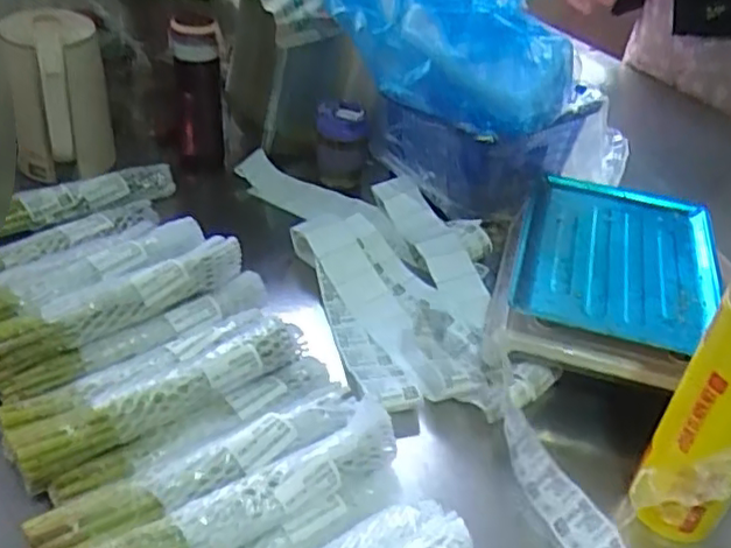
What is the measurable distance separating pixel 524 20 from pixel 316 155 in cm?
38.7

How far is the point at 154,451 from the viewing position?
0.683 meters

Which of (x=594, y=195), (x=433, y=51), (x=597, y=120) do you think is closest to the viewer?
(x=433, y=51)

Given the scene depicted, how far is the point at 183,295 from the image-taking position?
0.818 meters

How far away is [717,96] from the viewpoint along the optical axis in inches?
53.07

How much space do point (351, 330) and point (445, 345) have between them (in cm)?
12.4

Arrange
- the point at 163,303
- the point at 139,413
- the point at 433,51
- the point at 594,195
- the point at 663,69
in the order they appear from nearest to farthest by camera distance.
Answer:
the point at 139,413
the point at 163,303
the point at 433,51
the point at 594,195
the point at 663,69

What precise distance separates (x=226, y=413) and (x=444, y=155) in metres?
0.462

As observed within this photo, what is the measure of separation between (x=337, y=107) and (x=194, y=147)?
0.761 ft

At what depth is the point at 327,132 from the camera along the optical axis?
1063mm

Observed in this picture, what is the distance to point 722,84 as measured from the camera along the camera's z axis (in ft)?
4.336

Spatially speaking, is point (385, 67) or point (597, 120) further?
point (597, 120)

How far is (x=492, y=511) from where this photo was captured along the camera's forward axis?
0.749 metres

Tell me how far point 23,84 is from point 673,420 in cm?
87.4

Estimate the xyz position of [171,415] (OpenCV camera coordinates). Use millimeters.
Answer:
(-185, 136, 704)

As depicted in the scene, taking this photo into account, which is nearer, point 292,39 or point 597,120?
point 292,39

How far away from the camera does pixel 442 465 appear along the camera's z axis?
0.798 meters

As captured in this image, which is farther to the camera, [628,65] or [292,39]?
[628,65]

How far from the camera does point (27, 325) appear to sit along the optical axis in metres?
0.718

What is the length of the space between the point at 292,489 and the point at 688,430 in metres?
0.357

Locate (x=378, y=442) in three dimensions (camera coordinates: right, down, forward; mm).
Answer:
(12, 158, 687)

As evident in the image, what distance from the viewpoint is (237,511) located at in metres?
0.613

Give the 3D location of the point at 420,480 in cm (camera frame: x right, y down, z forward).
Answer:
(5.9, 22.1, 78.3)
